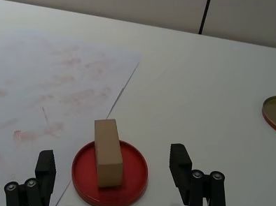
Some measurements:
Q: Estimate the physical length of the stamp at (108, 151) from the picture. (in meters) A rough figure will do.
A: 0.05 meters
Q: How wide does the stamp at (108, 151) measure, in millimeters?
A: 20 millimeters
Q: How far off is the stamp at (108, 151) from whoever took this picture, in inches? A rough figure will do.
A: 8 inches
